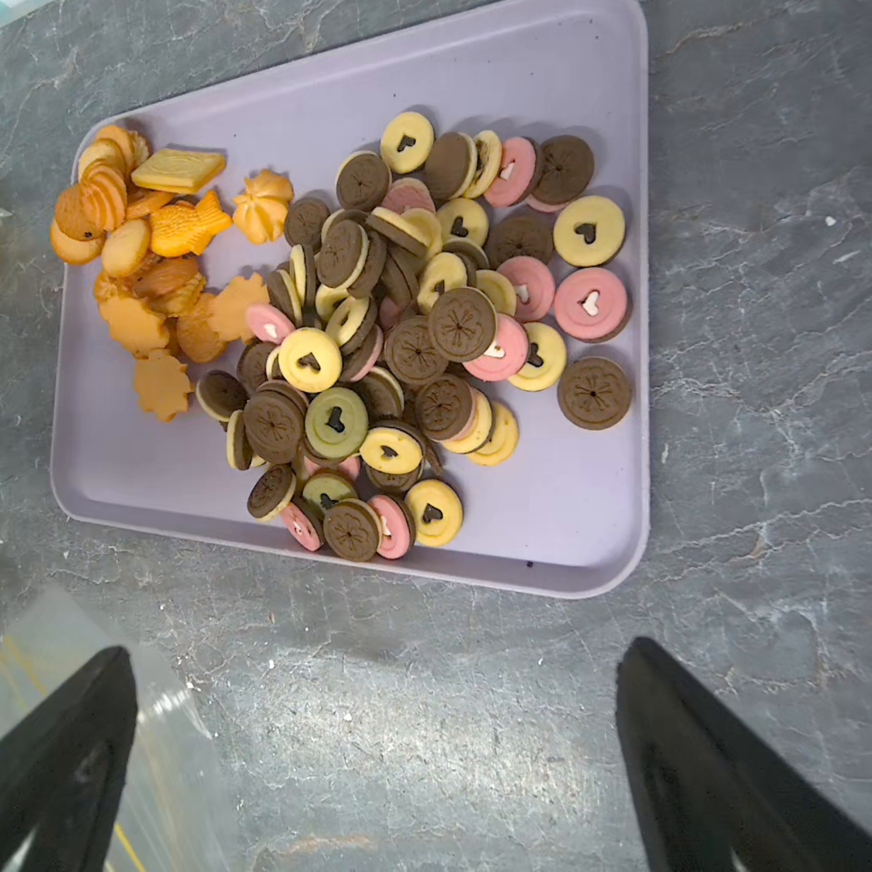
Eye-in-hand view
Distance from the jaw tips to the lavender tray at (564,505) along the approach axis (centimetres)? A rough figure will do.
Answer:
14 cm
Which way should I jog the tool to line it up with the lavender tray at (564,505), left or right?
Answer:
Right
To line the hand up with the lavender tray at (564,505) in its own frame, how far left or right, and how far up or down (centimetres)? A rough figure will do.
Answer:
Right: 9 cm, down: 7 cm
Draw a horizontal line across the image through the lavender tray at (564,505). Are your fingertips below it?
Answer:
Yes
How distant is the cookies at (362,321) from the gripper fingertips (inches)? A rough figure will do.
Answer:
7 in
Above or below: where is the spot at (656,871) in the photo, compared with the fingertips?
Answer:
Below
